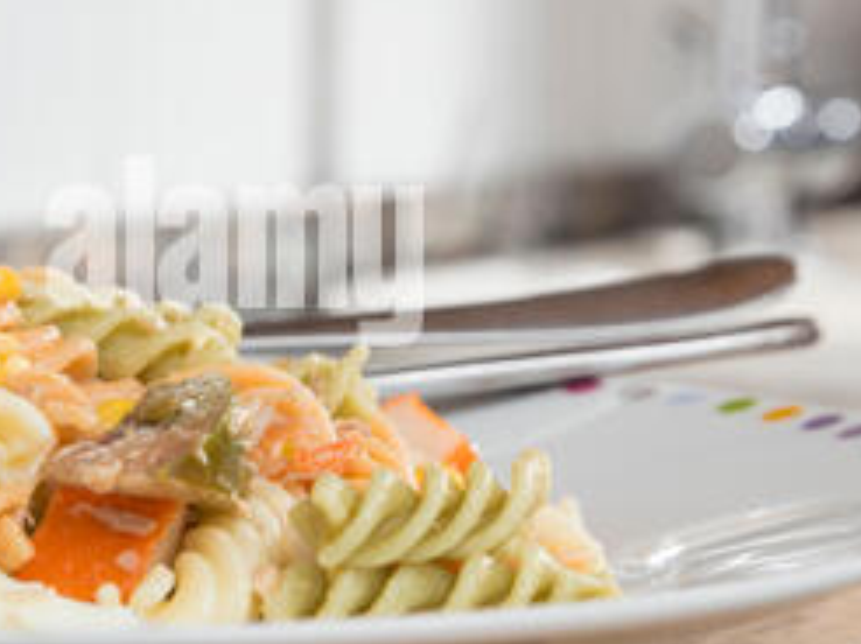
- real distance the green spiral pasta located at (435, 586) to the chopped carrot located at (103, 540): 4.2cm
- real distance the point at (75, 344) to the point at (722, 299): 12.0cm
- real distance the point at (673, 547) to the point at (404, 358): 7.4cm
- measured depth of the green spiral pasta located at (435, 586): 41.6cm
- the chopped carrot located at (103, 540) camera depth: 41.8cm
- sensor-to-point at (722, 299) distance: 53.4cm
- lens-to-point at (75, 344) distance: 46.9cm
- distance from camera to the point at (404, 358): 53.5cm
